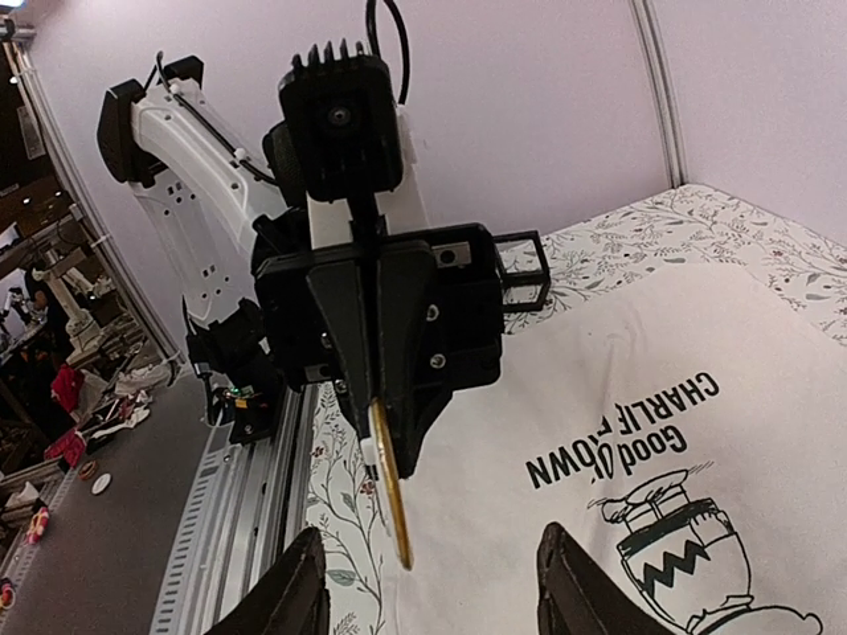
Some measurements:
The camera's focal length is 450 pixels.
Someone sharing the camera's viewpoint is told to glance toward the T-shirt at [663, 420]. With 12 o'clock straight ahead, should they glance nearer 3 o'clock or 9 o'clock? 3 o'clock
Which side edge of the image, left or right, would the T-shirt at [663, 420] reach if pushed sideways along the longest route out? left
